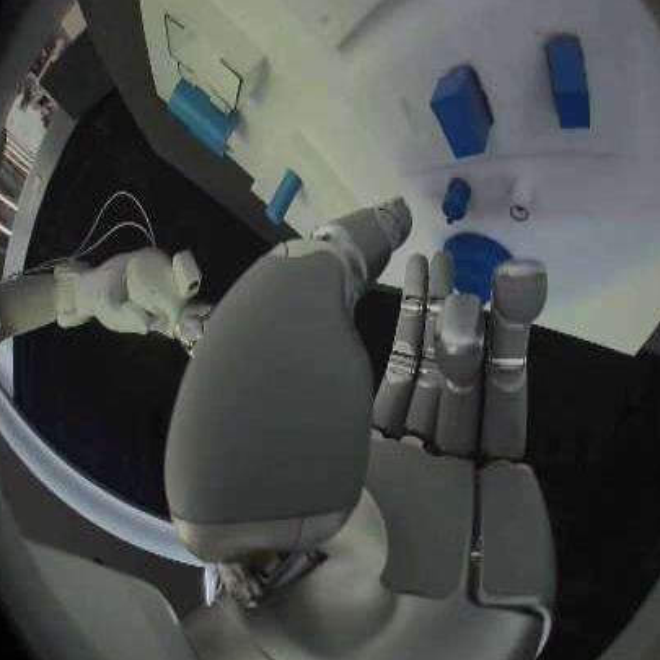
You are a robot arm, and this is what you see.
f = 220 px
Q: distance between the small blue peg at <457, 199> and pixel <418, 209>? -> The distance is about 4.4 cm.
How far off is the small white peg at <522, 199> from pixel <316, 189>? -> Close to 15.0 cm.
What's nearer the camera in this picture, pixel <507, 137> or pixel <264, 103>? -> Pixel <507, 137>, it seems.
The small blue peg at <457, 199> — depth? -> Roughly 9.0 cm.
How far away from the viewer does the small white peg at <522, 199> sit? -> Looks like 6.3 cm.
